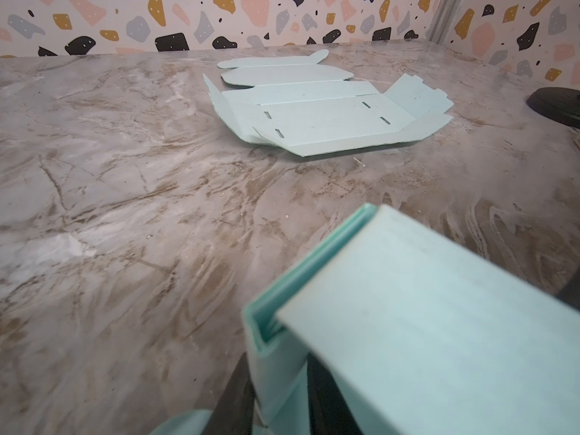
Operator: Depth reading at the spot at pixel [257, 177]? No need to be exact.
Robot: Roughly 9 inches
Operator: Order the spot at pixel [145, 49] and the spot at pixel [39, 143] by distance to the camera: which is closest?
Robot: The spot at pixel [39, 143]
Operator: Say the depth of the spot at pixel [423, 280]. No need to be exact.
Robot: Roughly 3 inches
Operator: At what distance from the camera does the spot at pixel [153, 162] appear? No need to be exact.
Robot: Roughly 9 inches
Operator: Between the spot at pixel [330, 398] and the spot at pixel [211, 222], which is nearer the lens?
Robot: The spot at pixel [330, 398]
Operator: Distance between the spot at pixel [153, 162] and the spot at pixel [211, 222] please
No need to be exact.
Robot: Roughly 4 inches
